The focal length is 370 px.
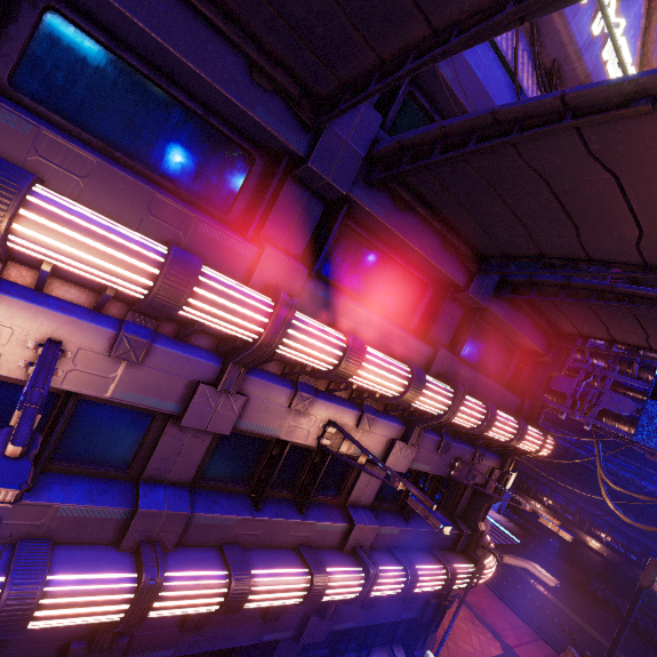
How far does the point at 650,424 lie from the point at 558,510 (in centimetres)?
2618

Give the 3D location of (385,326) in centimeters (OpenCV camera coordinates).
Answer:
(124, -5, 786)

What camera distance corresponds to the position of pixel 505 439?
10270mm

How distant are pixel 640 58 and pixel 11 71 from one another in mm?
12231

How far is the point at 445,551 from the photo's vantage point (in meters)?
11.4

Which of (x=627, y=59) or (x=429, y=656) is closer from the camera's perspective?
(x=627, y=59)

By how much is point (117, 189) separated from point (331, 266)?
400 cm

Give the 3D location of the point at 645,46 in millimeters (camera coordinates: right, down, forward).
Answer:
(7302, -6502, 8289)

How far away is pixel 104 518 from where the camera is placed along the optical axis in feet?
19.1

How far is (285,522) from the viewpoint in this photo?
7.76 metres

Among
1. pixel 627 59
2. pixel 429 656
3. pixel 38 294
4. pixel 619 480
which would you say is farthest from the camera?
pixel 619 480

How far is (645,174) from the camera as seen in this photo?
417 cm

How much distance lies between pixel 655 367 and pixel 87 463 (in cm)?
2014

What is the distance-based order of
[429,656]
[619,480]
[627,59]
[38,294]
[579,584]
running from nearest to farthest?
[38,294] < [627,59] < [429,656] < [579,584] < [619,480]

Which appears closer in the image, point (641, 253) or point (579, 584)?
point (641, 253)

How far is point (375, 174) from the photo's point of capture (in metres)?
6.44

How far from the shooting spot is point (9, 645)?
18.2ft

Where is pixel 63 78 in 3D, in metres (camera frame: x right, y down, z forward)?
(-3.46, -3.27, 4.88)

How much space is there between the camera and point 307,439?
7528 mm

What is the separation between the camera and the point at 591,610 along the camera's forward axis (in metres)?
24.9

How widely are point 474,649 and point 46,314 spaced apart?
64.7 feet

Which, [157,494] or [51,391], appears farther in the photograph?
[157,494]

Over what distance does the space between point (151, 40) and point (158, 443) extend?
5.96 metres
